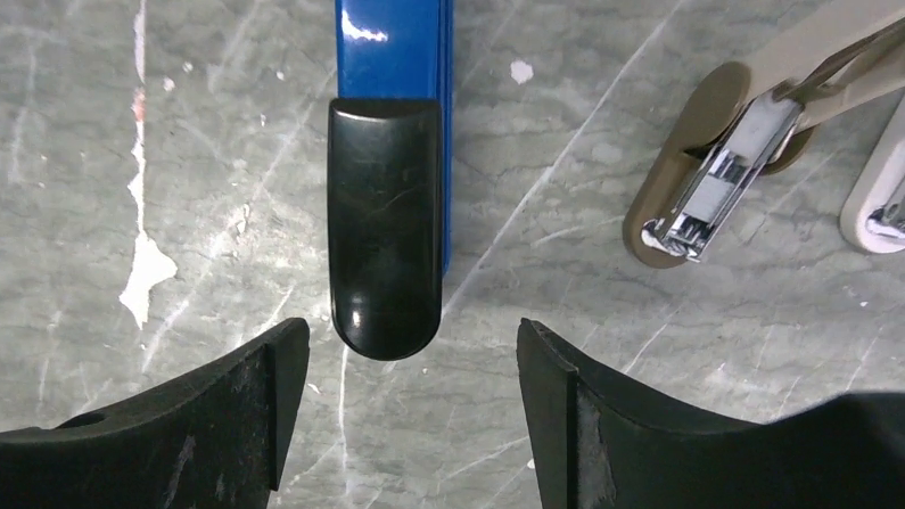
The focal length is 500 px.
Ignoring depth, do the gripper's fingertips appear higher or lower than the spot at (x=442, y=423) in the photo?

higher

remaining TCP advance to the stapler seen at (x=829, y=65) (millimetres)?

33

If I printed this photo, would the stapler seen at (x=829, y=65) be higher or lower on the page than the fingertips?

higher

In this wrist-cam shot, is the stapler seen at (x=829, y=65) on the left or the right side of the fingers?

right

